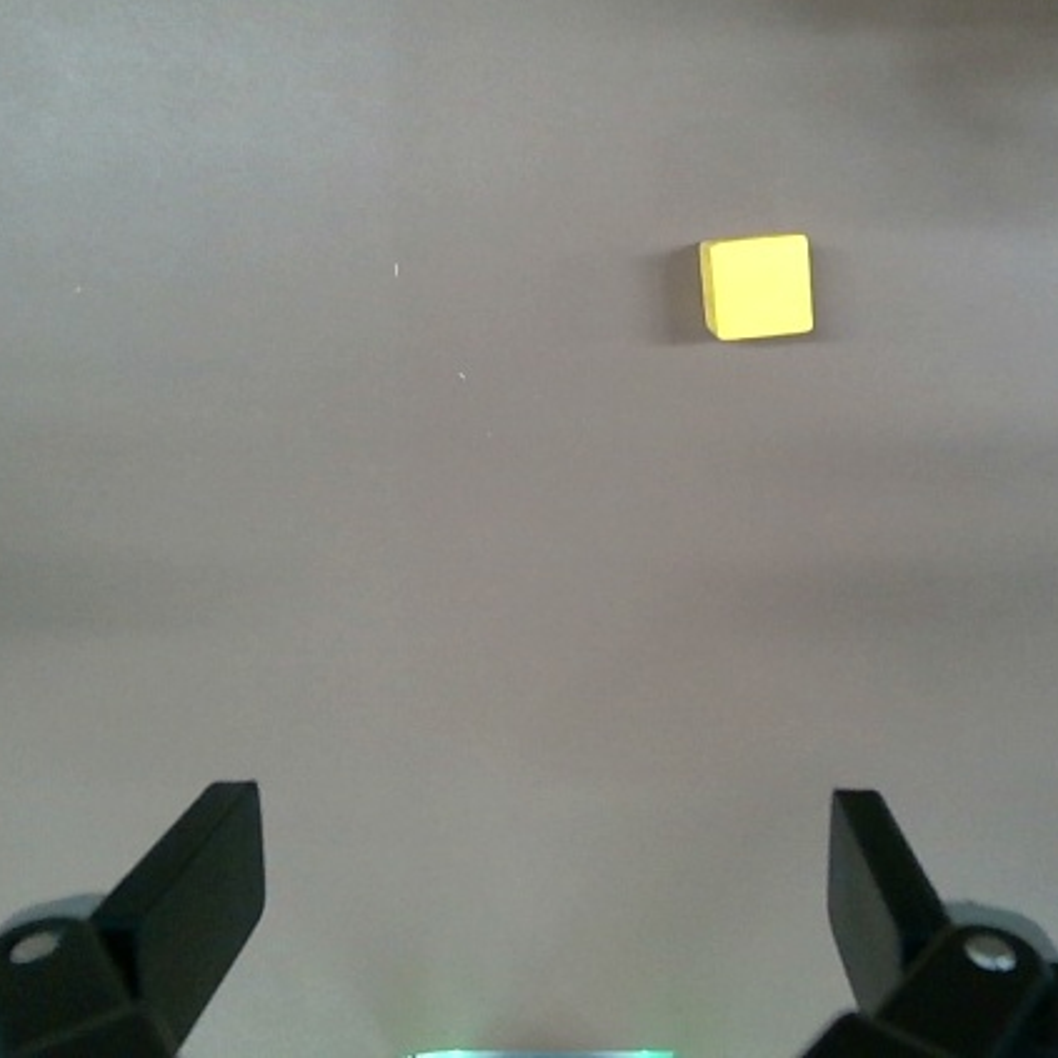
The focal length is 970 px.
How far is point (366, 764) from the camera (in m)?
0.604
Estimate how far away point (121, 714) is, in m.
0.590
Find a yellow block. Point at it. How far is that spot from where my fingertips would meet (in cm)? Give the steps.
Where the fingertips would meet: at (555, 814), depth ≈ 16.4 cm
Yellow block: at (754, 276), depth ≈ 49.0 cm
Forward = object depth − fingertip depth = 49.0 − 16.4 = 32.6 cm
Right of the fingertips ≈ 7.9 cm
Down from the fingertips ≈ -15.3 cm
Total distance = √(forward² + right² + down²) = √(32.6² + 7.9² + (-15.3)²) = 36.9 cm
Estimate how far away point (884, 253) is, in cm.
53.8
